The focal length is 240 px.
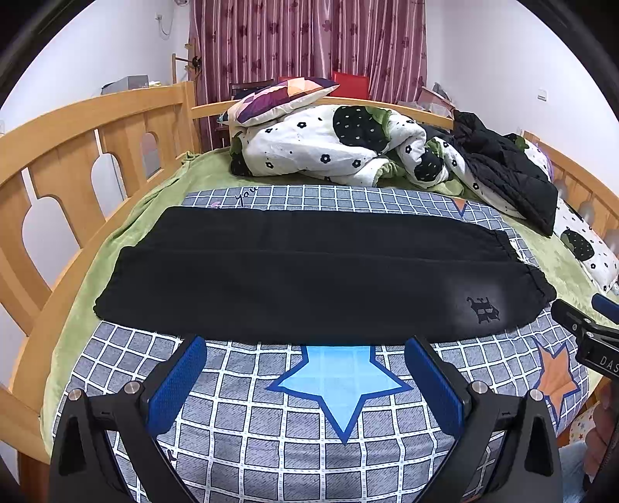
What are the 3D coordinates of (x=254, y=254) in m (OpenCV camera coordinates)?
(-0.088, -0.025, 0.399)

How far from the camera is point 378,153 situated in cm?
63.0

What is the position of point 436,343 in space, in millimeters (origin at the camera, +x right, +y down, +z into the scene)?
(189, 108, 297)

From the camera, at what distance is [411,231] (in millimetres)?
498

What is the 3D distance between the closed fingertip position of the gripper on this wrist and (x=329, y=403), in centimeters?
16.2

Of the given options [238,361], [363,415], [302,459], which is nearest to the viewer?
[302,459]

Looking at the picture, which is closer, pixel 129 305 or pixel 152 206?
pixel 129 305

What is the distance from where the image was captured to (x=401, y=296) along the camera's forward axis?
33.5 cm

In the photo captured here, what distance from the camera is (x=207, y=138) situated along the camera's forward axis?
191.4 centimetres

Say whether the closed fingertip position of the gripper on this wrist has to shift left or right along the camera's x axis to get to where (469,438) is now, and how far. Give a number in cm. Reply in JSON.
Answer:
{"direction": "right", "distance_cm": 4.8}

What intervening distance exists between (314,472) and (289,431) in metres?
0.06

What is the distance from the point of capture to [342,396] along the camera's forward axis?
24.6 centimetres

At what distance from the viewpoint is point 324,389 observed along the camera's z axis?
25.2 cm

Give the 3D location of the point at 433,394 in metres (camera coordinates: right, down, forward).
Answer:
(0.052, 0.051, 0.077)

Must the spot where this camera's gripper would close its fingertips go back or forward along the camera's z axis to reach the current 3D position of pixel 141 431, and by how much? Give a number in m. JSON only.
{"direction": "back", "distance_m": 0.086}

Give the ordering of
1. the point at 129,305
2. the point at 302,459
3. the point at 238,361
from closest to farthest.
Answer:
the point at 302,459
the point at 238,361
the point at 129,305

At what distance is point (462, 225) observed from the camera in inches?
20.40

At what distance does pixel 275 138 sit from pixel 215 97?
188.7 cm

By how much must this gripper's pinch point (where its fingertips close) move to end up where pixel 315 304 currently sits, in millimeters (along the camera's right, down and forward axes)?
(13, 15, 200)

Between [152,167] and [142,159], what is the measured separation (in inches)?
3.77

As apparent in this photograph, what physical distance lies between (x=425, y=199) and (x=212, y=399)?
69.5cm

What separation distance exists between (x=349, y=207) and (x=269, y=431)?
1.662ft

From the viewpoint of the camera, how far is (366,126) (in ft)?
1.88

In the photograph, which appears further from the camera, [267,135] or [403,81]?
[403,81]

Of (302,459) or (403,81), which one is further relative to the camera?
(403,81)

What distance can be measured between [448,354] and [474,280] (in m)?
0.16

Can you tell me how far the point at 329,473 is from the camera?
0.17 meters
